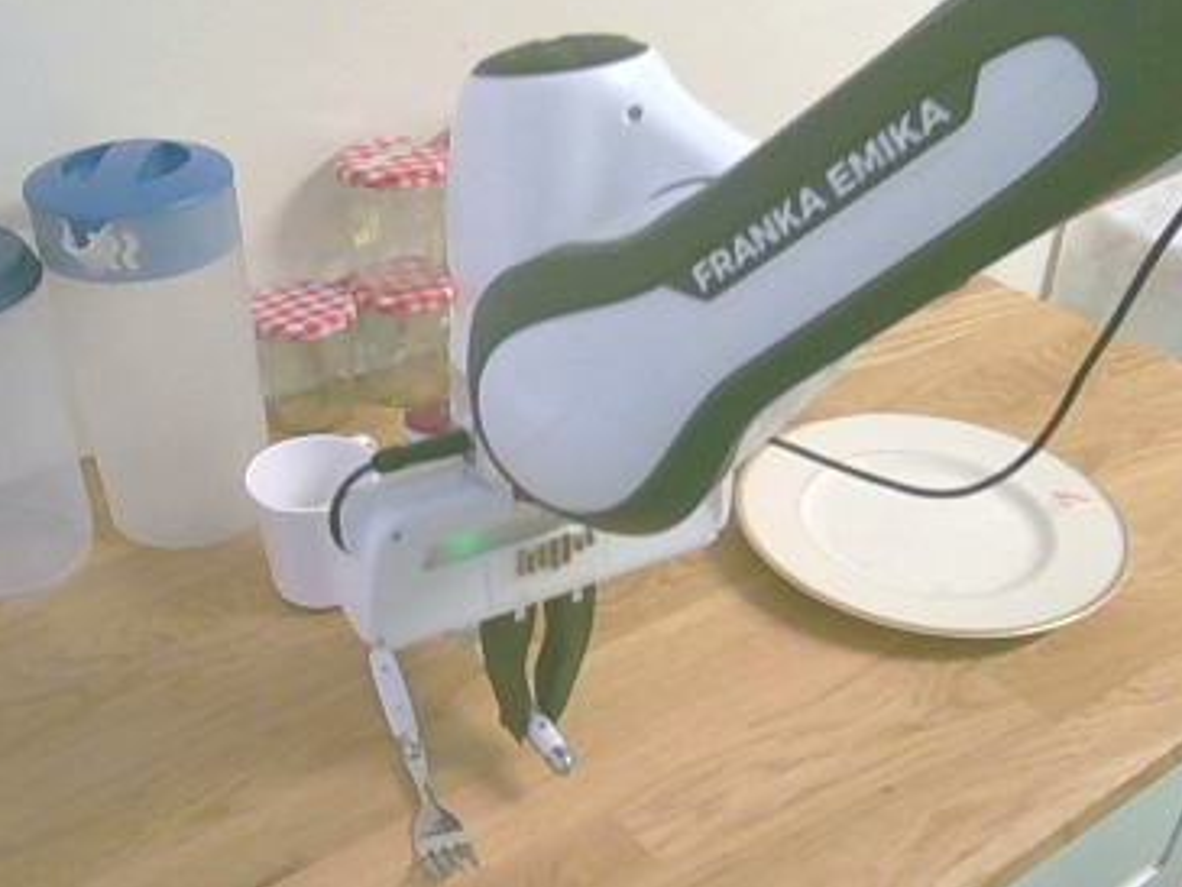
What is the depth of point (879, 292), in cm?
33.6
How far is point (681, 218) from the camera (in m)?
0.36
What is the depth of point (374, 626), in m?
0.56
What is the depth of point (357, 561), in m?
0.55
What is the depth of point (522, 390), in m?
0.40
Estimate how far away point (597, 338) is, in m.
0.38
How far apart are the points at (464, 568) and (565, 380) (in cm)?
19.9
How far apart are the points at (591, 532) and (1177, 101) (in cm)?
34.4
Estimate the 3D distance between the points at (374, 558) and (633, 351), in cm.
20.5
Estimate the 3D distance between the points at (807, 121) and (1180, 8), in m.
0.09
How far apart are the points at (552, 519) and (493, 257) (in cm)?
14.1
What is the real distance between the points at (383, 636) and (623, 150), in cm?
23.6
